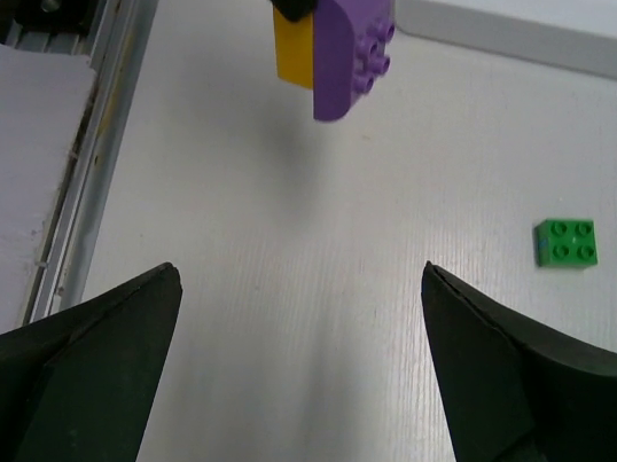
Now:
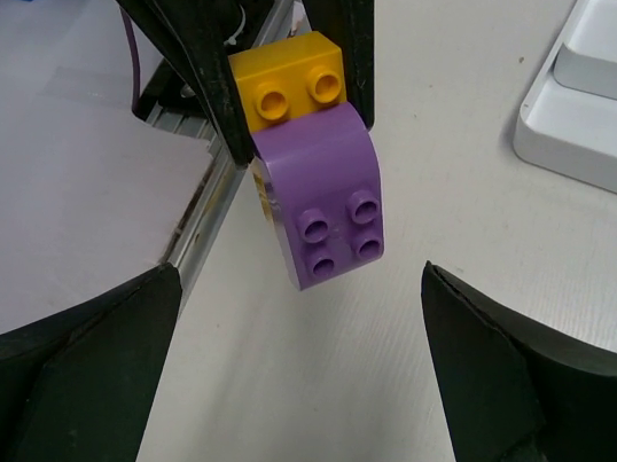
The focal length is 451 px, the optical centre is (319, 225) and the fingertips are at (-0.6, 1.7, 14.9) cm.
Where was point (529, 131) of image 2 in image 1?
[408, 1]
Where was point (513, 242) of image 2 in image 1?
[407, 105]
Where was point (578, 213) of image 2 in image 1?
[458, 72]
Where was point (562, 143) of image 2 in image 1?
[438, 5]
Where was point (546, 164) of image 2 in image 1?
[425, 32]
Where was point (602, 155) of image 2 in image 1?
[472, 11]
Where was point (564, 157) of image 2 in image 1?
[441, 20]
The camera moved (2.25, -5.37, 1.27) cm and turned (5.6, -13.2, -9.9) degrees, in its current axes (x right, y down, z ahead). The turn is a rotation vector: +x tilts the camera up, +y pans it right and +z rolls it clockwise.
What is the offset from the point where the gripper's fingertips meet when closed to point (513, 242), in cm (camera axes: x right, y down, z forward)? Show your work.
In image 1: (407, 105)
Lens distortion: small
Without the rotation = (407, 105) rotated by (-5.6, 13.2, 9.9) degrees = (536, 171)
Parallax in y = 171 - 242 = -71 px
Pixels from centre = 171 - 225 = -54 px
Depth = (focal length * move down - pixels from centre * move ahead) / parallax = (451 * (-5.37) - (-54) * 1.27) / (-71) = (-2421.87 - (-68.58)) / (-71) = -2353.29 / (-71) = 33.1 cm
Right of the camera = (x - centre x) * depth / focal length = (513 - 319) * 33.1 / 451 = 14.2 cm
Down from the camera = (y - centre y) * depth / focal length = (242 - 225) * 33.1 / 451 = 1.2 cm
Offset = (right, down, depth) - fingertips = (14.2, 1.2, 33.1) - (-0.6, 1.7, 14.9) = (14.8, -0.5, 18.2) cm
Between the fingers? no
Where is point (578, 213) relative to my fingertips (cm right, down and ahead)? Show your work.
In image 1: (458, 72)
Lens distortion: small
Without the rotation = (458, 72) rotated by (-5.6, 13.2, 9.9) degrees = (600, 143)
Parallax in y = 143 - 213 = -70 px
Pixels from centre = 143 - 225 = -82 px
Depth = (focal length * move down - pixels from centre * move ahead) / parallax = (451 * (-5.37) - (-82) * 1.27) / (-70) = (-2421.87 - (-104.14)) / (-70) = -2317.73 / (-70) = 33.1 cm
Right of the camera ≈ 19.3 cm
Down from the camera ≈ -0.9 cm
Offset = (right, down, depth) - fingertips = (19.3, -0.9, 33.1) - (-0.6, 1.7, 14.9) = (19.9, -2.6, 18.2) cm
Between the fingers? no
